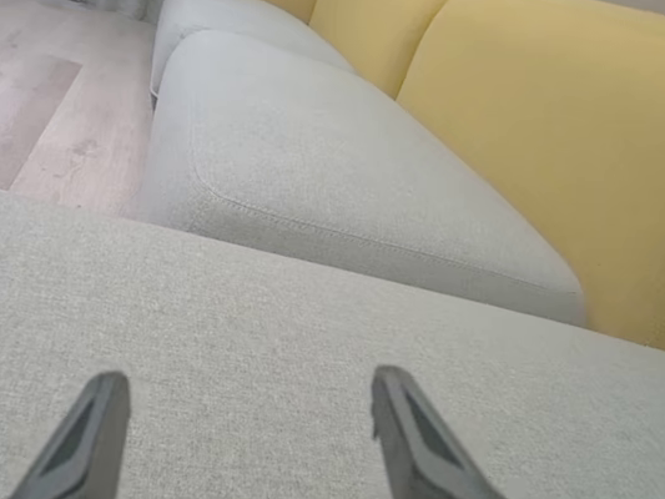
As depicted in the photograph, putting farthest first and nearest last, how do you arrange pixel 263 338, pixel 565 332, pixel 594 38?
pixel 594 38
pixel 565 332
pixel 263 338

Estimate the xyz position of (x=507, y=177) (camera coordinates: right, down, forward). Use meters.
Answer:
(0.306, -0.123, 1.168)

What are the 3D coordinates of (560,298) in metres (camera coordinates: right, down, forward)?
(0.284, 0.065, 0.809)

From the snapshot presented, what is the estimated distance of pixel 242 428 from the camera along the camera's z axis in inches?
10.67

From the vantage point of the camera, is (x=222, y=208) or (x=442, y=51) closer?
(x=222, y=208)

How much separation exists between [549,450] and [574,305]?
0.519 m

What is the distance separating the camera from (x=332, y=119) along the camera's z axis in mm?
1015

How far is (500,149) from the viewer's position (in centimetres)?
121.5

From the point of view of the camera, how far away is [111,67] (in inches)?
91.95

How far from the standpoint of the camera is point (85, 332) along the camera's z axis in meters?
0.292

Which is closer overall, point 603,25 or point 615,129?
point 615,129

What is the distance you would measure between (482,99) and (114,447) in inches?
52.43

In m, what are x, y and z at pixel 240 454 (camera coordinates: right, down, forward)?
(-0.040, 0.090, 0.256)

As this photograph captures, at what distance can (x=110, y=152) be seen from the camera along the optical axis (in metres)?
1.576

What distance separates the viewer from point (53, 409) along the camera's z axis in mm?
238

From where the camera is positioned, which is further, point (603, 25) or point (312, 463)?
point (603, 25)

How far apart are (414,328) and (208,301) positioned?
14.8cm

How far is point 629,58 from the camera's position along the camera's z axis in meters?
1.004

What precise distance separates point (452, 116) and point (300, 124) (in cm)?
60.8

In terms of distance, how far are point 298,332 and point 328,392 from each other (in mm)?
56

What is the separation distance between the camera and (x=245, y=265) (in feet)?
1.451

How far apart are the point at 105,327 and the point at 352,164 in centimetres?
56.3

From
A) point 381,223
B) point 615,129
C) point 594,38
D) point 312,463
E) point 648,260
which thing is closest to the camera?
point 312,463
